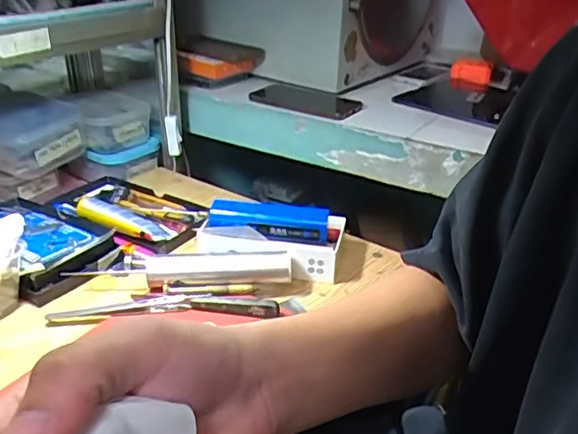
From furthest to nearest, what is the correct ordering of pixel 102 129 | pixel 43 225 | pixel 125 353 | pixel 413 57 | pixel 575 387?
1. pixel 413 57
2. pixel 102 129
3. pixel 43 225
4. pixel 575 387
5. pixel 125 353

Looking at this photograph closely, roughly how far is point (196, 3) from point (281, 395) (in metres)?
0.790

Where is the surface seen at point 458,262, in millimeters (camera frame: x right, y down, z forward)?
(113, 30, 376)

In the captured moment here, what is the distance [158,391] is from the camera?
8.07 inches

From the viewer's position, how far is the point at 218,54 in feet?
2.859

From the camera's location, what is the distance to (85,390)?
176 mm

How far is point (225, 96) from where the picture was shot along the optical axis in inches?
35.40

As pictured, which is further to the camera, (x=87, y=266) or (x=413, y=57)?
(x=413, y=57)

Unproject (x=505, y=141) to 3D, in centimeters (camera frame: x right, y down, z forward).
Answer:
(12.9, -4.5, 33.5)

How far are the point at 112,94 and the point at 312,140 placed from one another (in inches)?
13.25

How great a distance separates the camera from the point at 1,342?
0.510 meters

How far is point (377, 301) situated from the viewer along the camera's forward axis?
1.220 ft

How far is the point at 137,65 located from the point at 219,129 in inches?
13.40

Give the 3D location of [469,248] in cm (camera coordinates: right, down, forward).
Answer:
(11.4, 2.0, 35.8)

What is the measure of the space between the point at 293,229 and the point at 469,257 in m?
0.279

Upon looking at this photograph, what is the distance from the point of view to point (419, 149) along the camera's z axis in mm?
740

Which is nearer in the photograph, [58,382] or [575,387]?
[58,382]

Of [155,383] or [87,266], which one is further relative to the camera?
[87,266]

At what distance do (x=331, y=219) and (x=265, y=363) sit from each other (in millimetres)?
388

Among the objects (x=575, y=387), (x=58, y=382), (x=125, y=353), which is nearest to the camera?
(x=58, y=382)

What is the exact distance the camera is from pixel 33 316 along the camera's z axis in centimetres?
54.6

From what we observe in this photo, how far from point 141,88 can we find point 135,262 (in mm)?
422

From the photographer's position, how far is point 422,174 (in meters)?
0.731
